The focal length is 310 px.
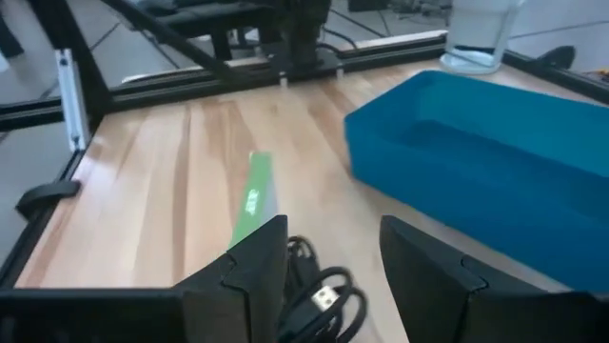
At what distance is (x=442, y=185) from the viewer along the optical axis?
259 millimetres

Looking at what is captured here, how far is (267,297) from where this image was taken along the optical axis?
2.97 inches

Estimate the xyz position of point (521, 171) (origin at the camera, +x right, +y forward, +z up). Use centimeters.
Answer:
(23.8, 33.7, 0.4)

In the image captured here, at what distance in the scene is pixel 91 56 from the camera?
1.540ft

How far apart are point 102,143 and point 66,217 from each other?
15.4cm

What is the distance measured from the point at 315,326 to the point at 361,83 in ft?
1.511

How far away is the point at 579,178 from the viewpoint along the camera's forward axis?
1.056 feet

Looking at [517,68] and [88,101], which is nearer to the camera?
[88,101]

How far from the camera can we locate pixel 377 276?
0.808ft

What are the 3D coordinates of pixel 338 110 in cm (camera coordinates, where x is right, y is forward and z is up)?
(5.0, 47.3, 9.7)

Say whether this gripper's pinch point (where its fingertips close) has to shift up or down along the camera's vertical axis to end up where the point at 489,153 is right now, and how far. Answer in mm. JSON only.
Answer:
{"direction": "up", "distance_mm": 43}

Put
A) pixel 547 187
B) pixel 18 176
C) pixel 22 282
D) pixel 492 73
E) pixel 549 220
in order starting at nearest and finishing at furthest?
pixel 549 220
pixel 22 282
pixel 547 187
pixel 18 176
pixel 492 73

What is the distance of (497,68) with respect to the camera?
0.550 metres

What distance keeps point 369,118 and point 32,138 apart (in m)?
0.499

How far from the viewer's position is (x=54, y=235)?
30.1 cm

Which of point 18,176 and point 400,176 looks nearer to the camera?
point 400,176

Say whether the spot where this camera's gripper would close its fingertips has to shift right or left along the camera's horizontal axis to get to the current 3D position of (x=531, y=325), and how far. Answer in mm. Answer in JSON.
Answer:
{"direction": "right", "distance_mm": 23}

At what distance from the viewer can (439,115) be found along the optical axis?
42.1 centimetres

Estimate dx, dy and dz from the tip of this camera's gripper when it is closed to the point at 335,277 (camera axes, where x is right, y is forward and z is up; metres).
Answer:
(0.011, 0.111, -0.055)

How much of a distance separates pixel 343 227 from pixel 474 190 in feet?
0.377

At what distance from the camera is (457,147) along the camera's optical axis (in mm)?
378

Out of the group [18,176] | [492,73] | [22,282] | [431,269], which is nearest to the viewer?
[431,269]

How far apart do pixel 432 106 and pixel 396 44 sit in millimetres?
297

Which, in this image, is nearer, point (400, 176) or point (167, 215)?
point (400, 176)

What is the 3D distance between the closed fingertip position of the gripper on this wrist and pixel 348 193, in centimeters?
21.9

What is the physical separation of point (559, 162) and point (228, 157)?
0.385 meters

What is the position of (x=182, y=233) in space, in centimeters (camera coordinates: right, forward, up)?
(-11.7, 29.4, -5.7)
